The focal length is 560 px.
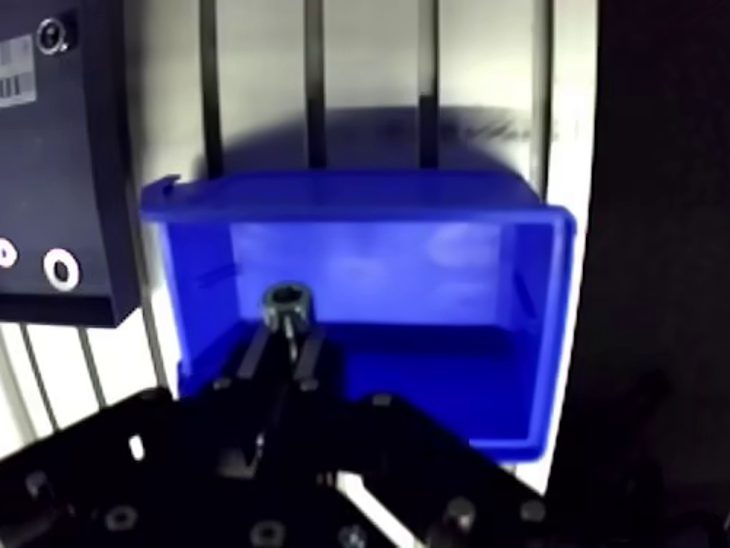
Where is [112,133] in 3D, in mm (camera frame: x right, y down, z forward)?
(-122, -68, 244)

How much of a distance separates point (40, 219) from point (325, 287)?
0.541ft

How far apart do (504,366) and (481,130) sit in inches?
4.28

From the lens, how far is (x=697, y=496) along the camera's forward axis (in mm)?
1448

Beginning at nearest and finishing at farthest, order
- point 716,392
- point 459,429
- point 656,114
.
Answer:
point 459,429
point 656,114
point 716,392

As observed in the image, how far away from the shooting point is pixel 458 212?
0.579 ft

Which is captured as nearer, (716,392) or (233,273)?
(233,273)

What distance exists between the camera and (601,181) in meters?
1.137

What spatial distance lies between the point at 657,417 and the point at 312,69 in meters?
1.461

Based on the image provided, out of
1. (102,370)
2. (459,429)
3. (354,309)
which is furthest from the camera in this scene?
(102,370)

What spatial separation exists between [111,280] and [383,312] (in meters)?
0.134

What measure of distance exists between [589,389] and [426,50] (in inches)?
50.75

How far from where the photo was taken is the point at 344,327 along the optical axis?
10.90 inches

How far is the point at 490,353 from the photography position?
0.262m

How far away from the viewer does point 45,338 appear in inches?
12.08

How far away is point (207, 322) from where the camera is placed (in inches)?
10.27

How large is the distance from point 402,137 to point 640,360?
1.280 m

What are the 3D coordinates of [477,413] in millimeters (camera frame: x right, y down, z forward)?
(47, 59, 228)

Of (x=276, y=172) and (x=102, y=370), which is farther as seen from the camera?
(x=102, y=370)

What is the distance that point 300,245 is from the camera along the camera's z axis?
0.867 ft

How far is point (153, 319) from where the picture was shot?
0.975 feet

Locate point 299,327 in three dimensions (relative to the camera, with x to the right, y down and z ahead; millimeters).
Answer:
(-19, 16, 164)

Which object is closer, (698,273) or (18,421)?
(18,421)
